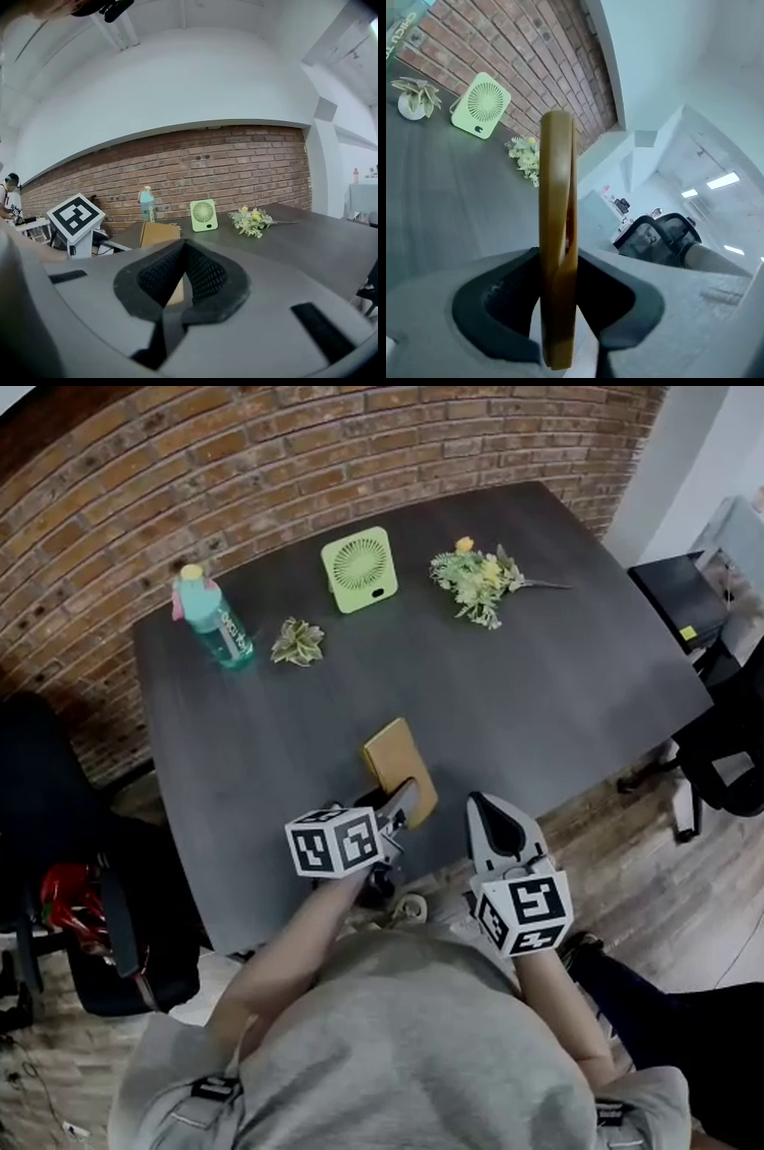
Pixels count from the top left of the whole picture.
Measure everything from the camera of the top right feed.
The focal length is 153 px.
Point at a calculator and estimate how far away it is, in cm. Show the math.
Location: (559, 210)
Opposite edges: (539, 240), (577, 240)
Size in pixels = 577 − 539 = 38 px
Actual size ≈ 2.2 cm
Depth = focal length × actual size ÷ size in pixels = 153 × 2.2 ÷ 38 = 8.9 cm
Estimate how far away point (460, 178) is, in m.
0.250
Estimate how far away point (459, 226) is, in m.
0.183
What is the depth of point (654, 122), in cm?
125.0
